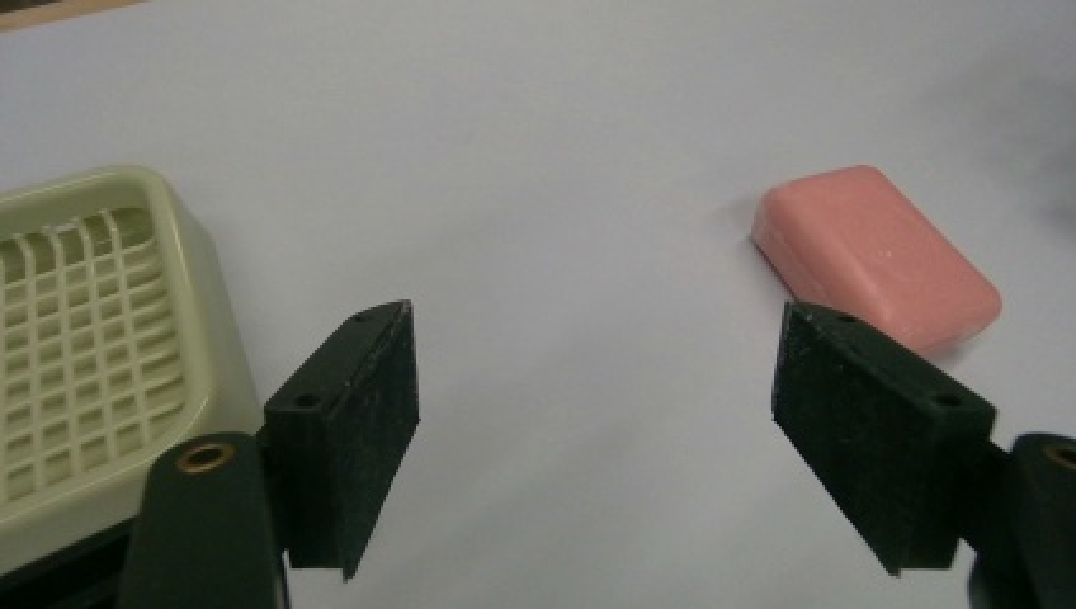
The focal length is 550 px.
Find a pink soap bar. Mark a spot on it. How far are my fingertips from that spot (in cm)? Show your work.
Where the fingertips would meet: pixel (585, 341), depth ≈ 11.4 cm
Pink soap bar: pixel (864, 260), depth ≈ 19.0 cm
Ahead = object depth − fingertip depth = 19.0 − 11.4 = 7.6 cm
Right of the fingertips ≈ 10.4 cm
Down from the fingertips ≈ -2.3 cm
Total distance = √(ahead² + right² + down²) = √(7.6² + 10.4² + (-2.3)²) = 13.1 cm
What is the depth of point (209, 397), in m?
0.147
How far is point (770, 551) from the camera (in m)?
0.162
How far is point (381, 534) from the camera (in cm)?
15.9
